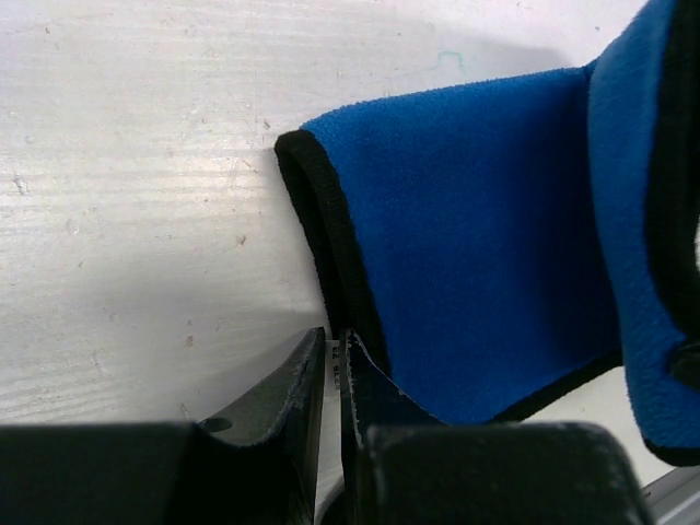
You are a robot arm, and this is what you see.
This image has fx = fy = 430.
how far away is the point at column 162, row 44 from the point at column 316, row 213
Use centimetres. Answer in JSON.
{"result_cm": 7.0}
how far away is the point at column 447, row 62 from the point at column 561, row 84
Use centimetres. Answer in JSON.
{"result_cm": 4.9}
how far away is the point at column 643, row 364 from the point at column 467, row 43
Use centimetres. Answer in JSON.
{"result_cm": 14.1}
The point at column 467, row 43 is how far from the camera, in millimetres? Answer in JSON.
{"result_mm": 179}
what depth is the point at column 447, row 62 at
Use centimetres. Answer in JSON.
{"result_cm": 17.5}
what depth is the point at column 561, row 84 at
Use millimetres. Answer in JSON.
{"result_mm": 177}
